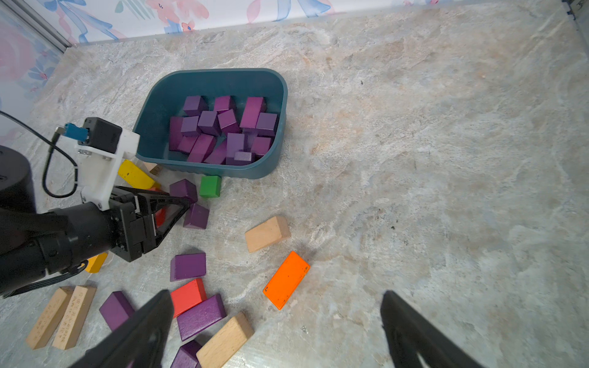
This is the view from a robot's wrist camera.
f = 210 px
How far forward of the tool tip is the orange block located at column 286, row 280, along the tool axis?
124 millimetres
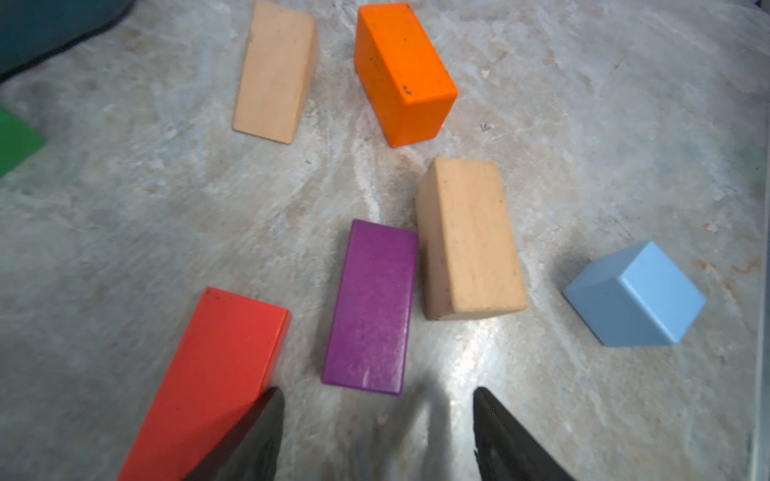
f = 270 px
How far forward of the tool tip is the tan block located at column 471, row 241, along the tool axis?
28 millimetres
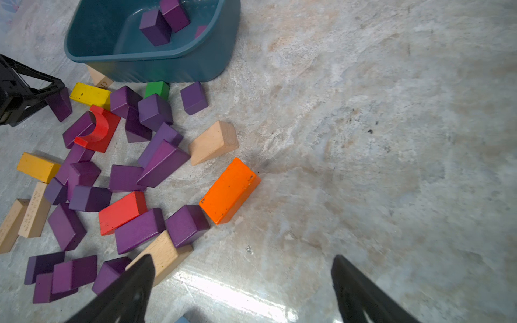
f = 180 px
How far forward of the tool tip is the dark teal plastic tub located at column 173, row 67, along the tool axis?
194 millimetres
